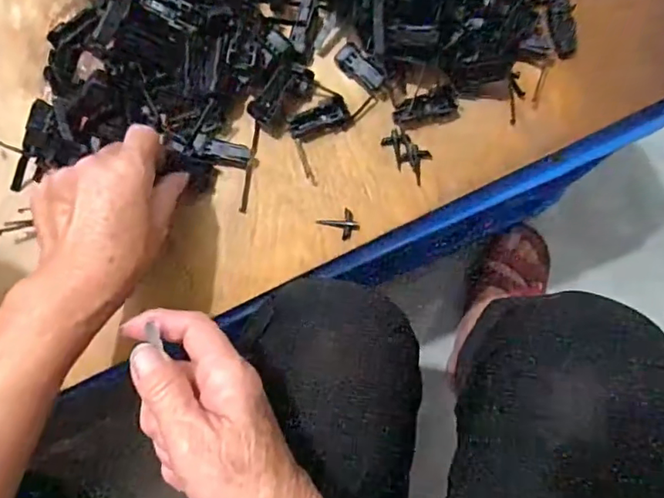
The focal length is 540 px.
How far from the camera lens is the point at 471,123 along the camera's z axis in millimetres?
420

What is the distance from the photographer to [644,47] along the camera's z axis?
41.8 centimetres

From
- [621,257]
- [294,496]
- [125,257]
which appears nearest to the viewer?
[294,496]

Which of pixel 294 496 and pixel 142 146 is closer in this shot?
pixel 294 496

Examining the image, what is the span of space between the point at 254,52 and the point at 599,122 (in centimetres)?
27.2

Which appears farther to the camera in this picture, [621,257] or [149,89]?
[621,257]

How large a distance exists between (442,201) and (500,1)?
6.12 inches

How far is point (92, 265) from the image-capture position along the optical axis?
0.32m

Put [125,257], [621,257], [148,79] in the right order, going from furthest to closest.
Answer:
1. [621,257]
2. [148,79]
3. [125,257]

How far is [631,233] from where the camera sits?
0.73 m

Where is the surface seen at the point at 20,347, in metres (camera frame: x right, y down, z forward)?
(-0.166, 0.052, 0.287)

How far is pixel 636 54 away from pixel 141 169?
0.38m

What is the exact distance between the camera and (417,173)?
420mm

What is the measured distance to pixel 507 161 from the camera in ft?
1.36

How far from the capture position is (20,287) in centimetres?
30.9

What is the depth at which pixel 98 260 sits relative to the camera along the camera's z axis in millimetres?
318

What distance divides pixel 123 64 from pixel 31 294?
196 millimetres

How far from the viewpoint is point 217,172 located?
1.385 feet

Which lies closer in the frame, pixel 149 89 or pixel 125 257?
pixel 125 257

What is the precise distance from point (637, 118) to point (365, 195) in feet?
0.74

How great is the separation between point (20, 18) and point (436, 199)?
382mm

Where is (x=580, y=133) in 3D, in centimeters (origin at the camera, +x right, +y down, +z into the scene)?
(19.3, -9.0, 41.8)

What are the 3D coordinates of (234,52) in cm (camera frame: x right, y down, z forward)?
(-7.3, -14.7, 40.0)
